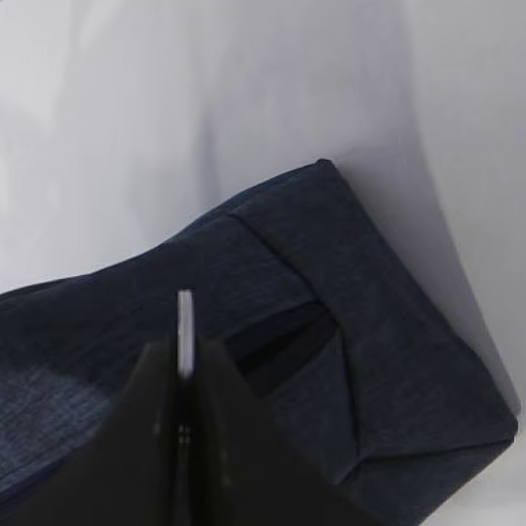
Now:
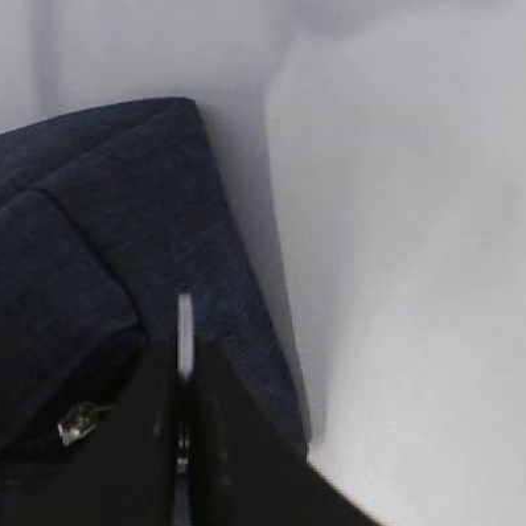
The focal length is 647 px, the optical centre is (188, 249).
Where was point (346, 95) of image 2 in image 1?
[506, 157]
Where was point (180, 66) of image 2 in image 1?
[349, 142]
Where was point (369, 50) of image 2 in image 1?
[524, 119]
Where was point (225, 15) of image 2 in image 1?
[388, 98]
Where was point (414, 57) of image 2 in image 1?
out of view
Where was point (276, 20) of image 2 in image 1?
[436, 99]
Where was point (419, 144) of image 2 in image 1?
out of view
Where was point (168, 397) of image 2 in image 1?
on the gripper
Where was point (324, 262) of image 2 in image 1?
[495, 303]
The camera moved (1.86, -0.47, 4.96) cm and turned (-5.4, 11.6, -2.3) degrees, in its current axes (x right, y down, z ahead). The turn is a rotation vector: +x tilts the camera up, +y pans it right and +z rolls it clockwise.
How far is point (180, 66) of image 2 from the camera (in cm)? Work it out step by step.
Same point in image 1: (349, 142)
Lens distortion: small
Without the rotation = (349, 142) rotated by (5.4, -11.6, 2.3) degrees = (222, 86)
Disparity in x = 222 - 180 = 42 px
Pixels from centre = 222 - 188 = 34 px
Depth = (focal length * move right - pixels from centre * move ahead) / disparity = (647 * 1.86 - 34 * 4.96) / 42 = (1203.42 - 168.64) / 42 = 1034.78 / 42 = 24.6 cm
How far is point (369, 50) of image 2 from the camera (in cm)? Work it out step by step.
Same point in image 1: (524, 119)
Lens distortion: small
Without the rotation = (524, 119) rotated by (5.4, -11.6, 2.3) degrees = (382, 77)
Disparity in y = 77 - 50 = 27 px
Pixels from centre = 77 - 249 = -172 px
Depth = (focal length * move down - pixels from centre * move ahead) / disparity = (647 * (-0.47) - (-172) * 4.96) / 27 = (-304.09 - (-853.12)) / 27 = 549.03 / 27 = 20.3 cm
